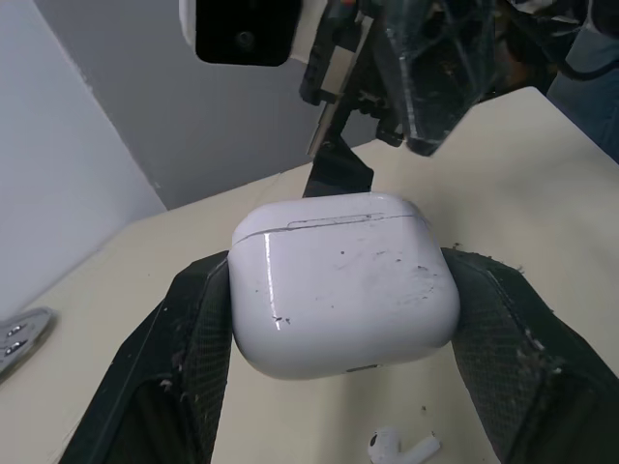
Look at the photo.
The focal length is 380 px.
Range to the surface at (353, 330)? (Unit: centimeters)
7.7
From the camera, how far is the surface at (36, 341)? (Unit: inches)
15.7
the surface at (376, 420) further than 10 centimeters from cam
yes
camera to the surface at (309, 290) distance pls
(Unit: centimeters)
8.0
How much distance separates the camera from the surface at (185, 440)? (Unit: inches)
2.5
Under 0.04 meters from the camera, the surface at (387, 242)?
no
